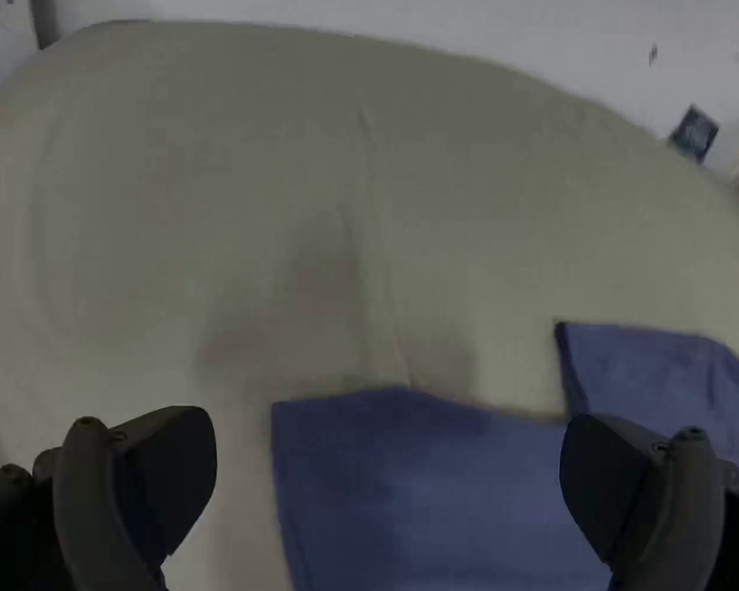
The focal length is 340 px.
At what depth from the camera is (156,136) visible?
252 millimetres

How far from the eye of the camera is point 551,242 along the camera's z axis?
0.819 feet

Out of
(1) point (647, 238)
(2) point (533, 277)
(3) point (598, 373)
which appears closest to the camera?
(3) point (598, 373)

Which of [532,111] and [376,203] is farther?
[532,111]

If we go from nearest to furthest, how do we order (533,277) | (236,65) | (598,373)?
1. (598,373)
2. (533,277)
3. (236,65)

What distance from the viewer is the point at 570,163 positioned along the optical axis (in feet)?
1.090

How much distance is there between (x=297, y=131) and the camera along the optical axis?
27.8 centimetres

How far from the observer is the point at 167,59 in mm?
349

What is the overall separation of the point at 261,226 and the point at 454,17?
24.82 inches

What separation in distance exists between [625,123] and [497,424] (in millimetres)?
704

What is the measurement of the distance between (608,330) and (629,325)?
0.030m

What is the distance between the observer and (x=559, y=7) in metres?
0.428

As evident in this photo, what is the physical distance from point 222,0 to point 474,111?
631mm

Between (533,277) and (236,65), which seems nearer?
(533,277)

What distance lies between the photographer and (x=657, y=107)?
544 mm

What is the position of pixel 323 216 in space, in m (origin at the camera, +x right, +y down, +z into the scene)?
(-0.033, -0.055, 0.228)

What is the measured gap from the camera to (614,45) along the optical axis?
45.8 cm

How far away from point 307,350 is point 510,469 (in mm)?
129

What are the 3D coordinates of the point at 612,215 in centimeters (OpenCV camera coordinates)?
(26.4, -8.1, 29.2)

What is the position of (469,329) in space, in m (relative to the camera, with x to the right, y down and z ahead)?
(0.061, 0.021, 0.198)

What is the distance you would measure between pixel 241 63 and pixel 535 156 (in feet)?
1.298

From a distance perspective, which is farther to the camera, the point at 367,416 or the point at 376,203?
the point at 376,203

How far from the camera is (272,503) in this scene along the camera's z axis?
137 mm
